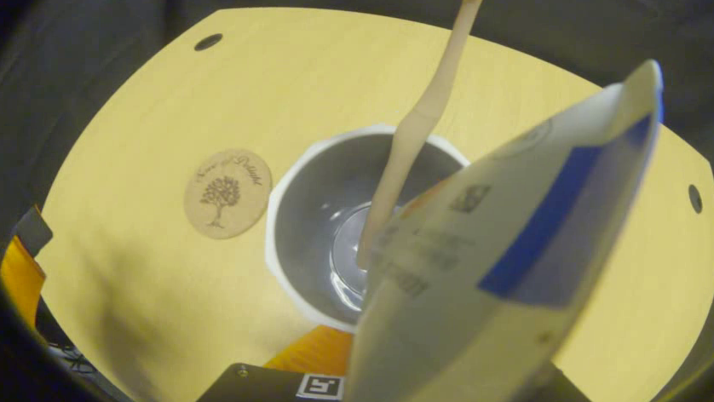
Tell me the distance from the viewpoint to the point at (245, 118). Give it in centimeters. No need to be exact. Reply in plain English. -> The point at (245, 118) lies at roughly 28 cm from the camera.
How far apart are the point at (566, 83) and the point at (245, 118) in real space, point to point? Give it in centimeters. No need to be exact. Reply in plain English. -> Taking depth into account, the point at (566, 83) and the point at (245, 118) are 44 cm apart.
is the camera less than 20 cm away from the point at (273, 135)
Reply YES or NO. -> NO
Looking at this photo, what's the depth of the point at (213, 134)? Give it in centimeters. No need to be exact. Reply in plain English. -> In camera coordinates, the point at (213, 134) has a depth of 27 cm.
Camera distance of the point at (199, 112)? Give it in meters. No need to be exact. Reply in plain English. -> The point at (199, 112) has a depth from the camera of 0.29 m.
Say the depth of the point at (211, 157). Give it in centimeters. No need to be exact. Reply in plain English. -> The depth of the point at (211, 157) is 25 cm.
